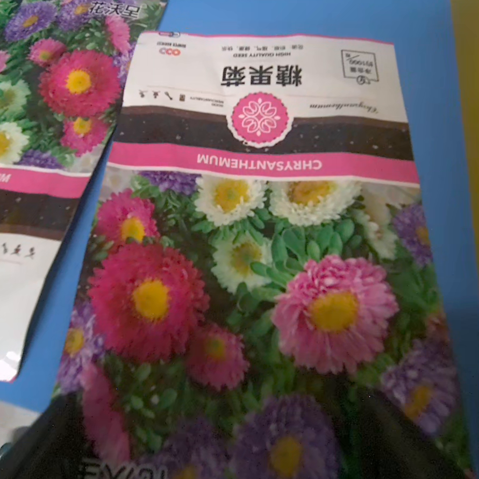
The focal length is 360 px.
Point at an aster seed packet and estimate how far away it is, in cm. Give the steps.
Position in the image: (258, 301)
Edge pixels: (82, 271), (434, 271)
Size in pixels = 434 - 82 = 352 px
Actual size ≈ 11.6 cm
Depth = focal length × actual size / size in pixels = 360 × 11.6 / 352 = 11.9 cm
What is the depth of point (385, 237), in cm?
12.4
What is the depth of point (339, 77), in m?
0.158
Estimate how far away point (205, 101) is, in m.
0.155
